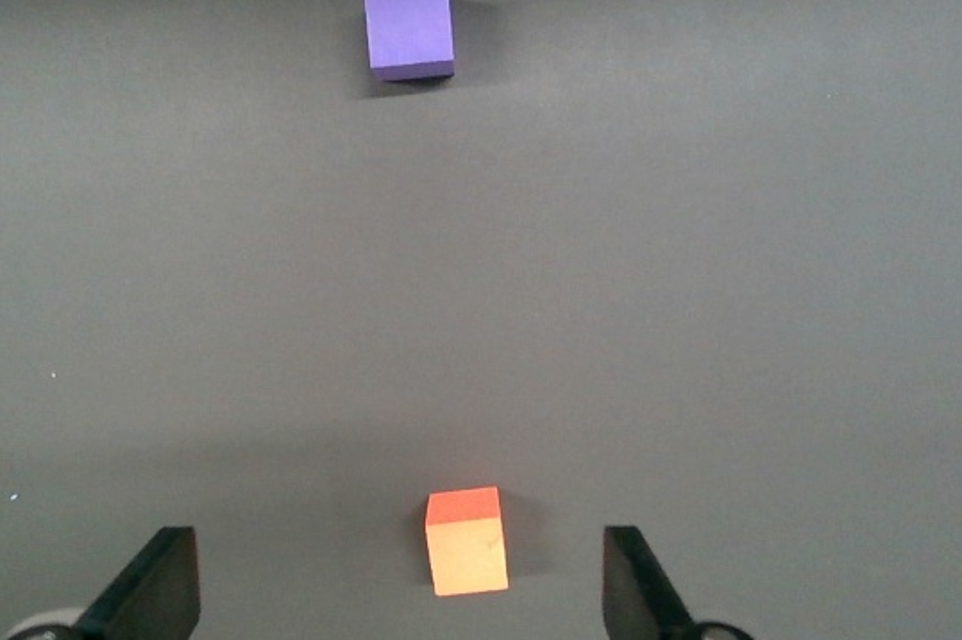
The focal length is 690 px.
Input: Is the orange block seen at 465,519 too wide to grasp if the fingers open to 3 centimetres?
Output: yes
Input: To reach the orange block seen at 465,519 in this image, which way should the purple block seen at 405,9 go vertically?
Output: down
